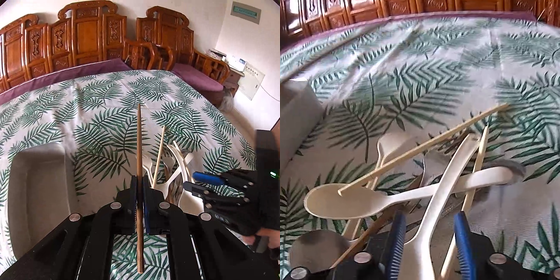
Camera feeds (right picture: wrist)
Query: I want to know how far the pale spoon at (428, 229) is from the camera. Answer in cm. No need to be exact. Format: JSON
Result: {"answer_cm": 13}
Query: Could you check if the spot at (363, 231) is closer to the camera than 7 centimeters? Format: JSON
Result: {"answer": false}
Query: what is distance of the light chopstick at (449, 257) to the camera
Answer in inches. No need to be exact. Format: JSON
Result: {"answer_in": 5}
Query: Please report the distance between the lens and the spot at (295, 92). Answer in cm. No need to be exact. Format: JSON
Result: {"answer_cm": 28}
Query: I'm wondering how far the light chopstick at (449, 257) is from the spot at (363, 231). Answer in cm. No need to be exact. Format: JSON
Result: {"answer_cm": 7}
